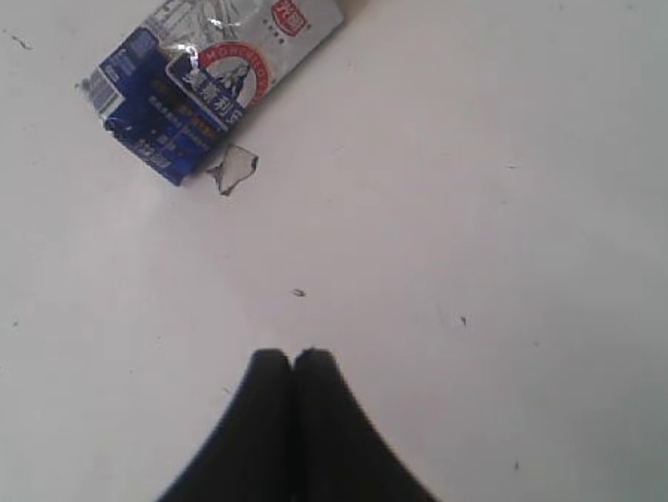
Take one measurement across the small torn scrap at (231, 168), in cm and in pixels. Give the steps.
Actual span ~ 1.8 cm
Opposite edges: (217, 184), (248, 152)
Apparent span = sqrt((248 - 217)**2 + (184 - 152)**2) = 45 px
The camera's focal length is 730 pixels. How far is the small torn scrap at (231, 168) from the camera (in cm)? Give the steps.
Depth = focal length * actual span / apparent span = 730 * 1.8 / 45 = 29.2 cm
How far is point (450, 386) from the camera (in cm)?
21.2
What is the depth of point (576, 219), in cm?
21.6
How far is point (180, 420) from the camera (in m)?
0.255
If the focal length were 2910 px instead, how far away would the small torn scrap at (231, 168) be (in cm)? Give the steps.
Depth = focal length * actual span / apparent span = 2910 * 1.8 / 45 = 116.4 cm
